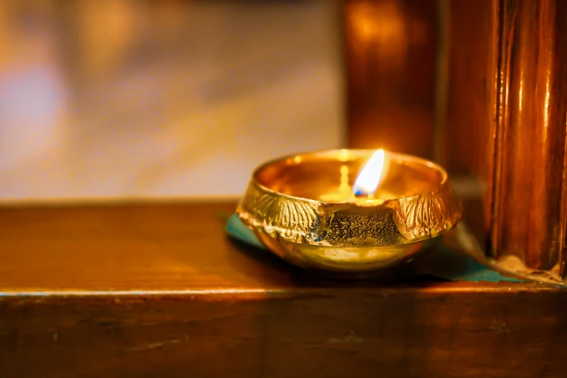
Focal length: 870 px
Q: Judge whether the point at [553, 39] lies more than 20 cm away from the camera. Return a boolean.
A: True
Q: If I'm looking through this camera, how far away is the brass bowl at [346, 220]? (in cm) Round it. Digits only.
A: 27
Q: How far does the point at [558, 115] lie from the point of view of this shot? (in cm) Round it. Digits only.
A: 27
Q: Tell me the distance between the camera and the point at [206, 321]. (in cm) Round it. Digits only.
A: 29
Q: How far away from the viewer does the point at [50, 297] sit? (in cm) Round it. Digits only.
A: 29
Q: Length of the straight line joining the point at [558, 115] and the brass bowl at [346, 220]? (in cm) Round it. Digits only.
A: 7
Q: How far would I have to move to get from the point at [553, 39] to the point at [206, 321] in a straight line? (in cm) Round it. Digits only.
A: 14
